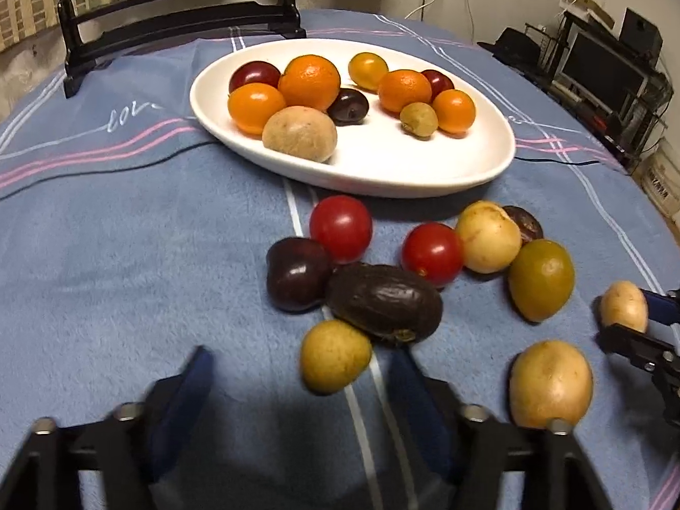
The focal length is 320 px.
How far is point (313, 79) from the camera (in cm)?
17.9
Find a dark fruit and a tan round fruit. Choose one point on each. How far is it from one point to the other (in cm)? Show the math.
Dark fruit: pixel (350, 106), depth ~ 20.3 cm
Tan round fruit: pixel (336, 353), depth ~ 10.4 cm
Difference across the image ~ 14.7 cm
Depth difference = 20.3 - 10.4 = 9.9 cm
Total distance = sqrt(difference across the image**2 + depth difference**2) = sqrt(14.7**2 + 9.9**2) = 17.7 cm
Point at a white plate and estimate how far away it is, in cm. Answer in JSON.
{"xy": [376, 159], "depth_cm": 19.5}
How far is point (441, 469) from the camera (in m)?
0.063
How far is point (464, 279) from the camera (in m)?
0.150
